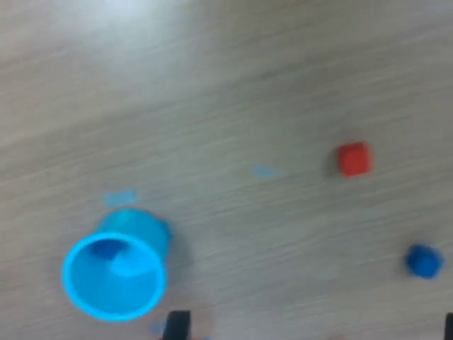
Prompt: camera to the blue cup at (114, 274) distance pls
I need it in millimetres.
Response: Depth: 498 mm.

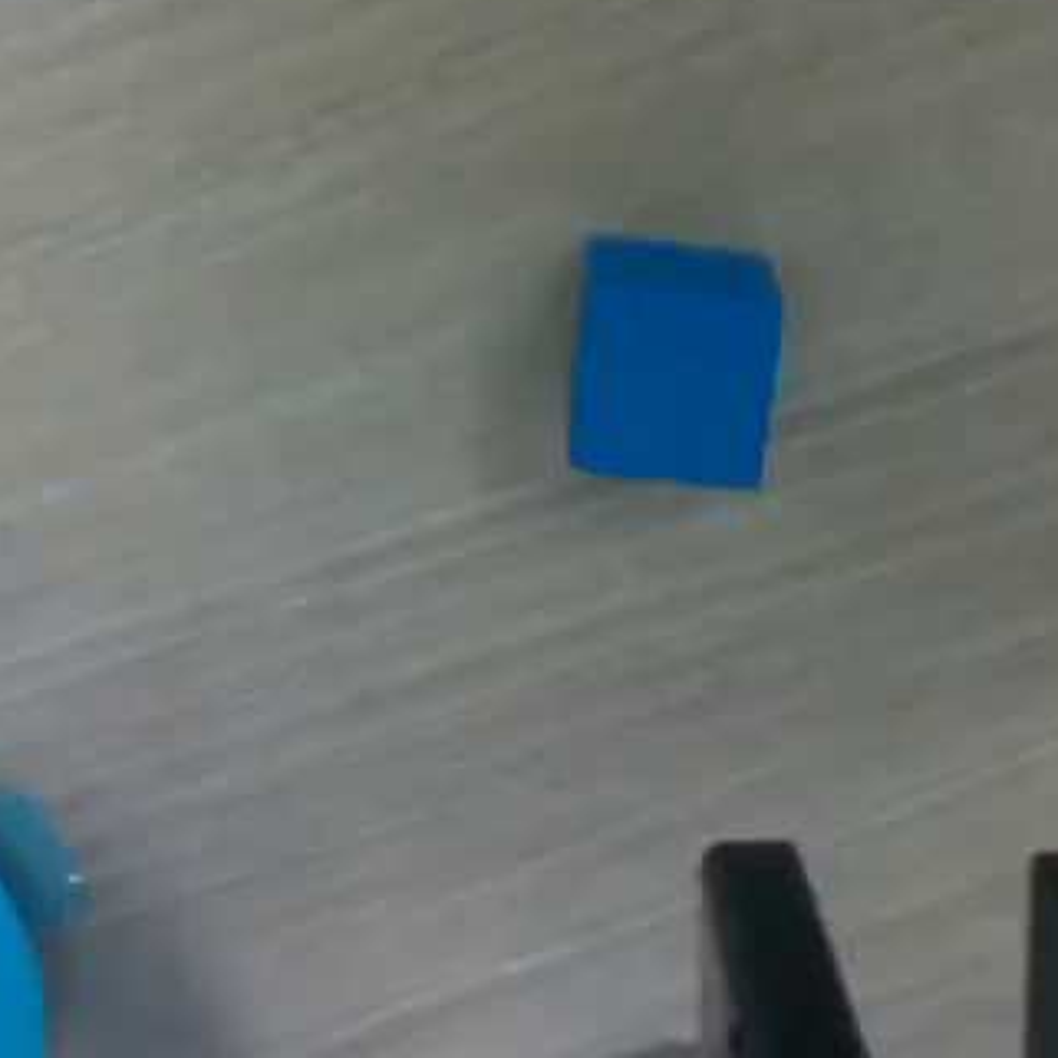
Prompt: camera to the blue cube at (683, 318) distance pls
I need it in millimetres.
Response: Depth: 256 mm.

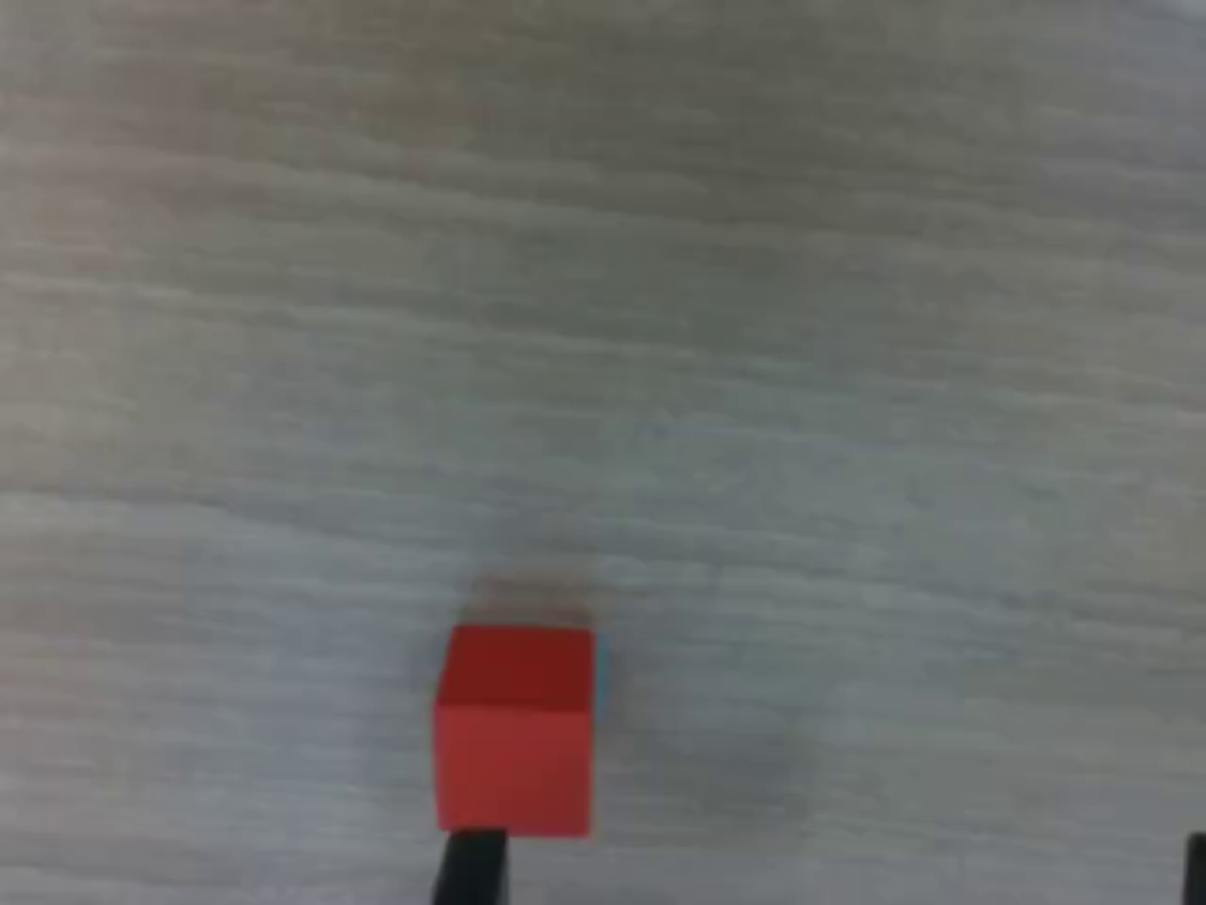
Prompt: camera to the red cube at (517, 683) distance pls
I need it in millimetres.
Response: Depth: 189 mm.

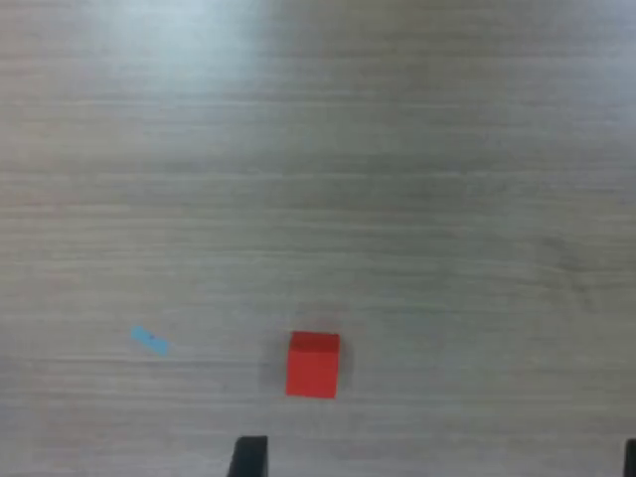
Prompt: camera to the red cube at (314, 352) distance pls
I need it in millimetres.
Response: Depth: 306 mm.

